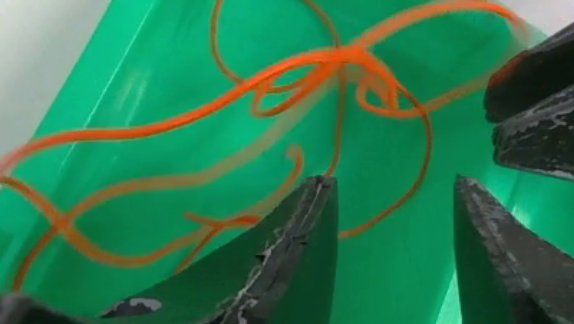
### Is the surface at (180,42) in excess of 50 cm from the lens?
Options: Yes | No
No

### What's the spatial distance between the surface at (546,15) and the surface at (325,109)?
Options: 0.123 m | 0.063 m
0.123 m

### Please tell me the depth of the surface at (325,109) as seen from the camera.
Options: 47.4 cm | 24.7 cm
24.7 cm

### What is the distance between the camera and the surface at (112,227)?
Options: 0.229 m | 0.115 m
0.229 m

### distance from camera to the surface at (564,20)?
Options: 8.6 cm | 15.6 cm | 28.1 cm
28.1 cm

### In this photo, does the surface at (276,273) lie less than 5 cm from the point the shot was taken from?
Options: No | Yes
No

